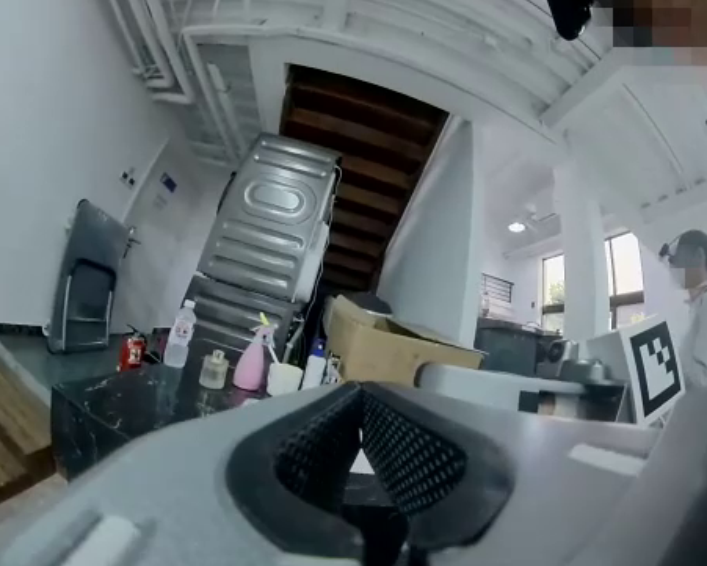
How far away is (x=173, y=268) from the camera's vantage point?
2.72m

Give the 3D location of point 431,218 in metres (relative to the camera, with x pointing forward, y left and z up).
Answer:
(1.805, -0.636, 0.520)

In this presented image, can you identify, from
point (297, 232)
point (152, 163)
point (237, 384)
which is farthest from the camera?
point (152, 163)

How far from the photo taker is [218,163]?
2605 millimetres

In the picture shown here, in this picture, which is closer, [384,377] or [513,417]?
[513,417]

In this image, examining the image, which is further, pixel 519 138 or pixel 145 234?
pixel 145 234

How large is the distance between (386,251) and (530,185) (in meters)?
1.63

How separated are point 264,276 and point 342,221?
4.743 feet

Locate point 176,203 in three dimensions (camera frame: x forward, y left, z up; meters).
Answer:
(2.443, 2.209, 0.961)

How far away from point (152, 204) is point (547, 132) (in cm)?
375.6

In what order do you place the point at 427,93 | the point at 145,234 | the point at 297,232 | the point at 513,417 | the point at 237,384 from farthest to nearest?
the point at 145,234, the point at 427,93, the point at 297,232, the point at 237,384, the point at 513,417

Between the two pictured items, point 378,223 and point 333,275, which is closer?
point 378,223

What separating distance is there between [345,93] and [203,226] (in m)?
2.52

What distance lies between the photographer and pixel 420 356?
2.669 feet

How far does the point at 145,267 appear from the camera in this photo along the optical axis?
2174mm

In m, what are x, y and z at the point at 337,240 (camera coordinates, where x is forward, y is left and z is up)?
(2.511, 0.171, 0.458)

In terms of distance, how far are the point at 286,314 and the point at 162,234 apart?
247.9 cm

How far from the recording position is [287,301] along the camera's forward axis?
105.6 centimetres

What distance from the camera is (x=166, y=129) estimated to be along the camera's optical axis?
181.0 cm

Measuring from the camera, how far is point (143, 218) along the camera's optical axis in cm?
196.3

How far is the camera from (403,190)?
2.07 m

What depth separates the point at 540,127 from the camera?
1.24m

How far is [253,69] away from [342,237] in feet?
5.79
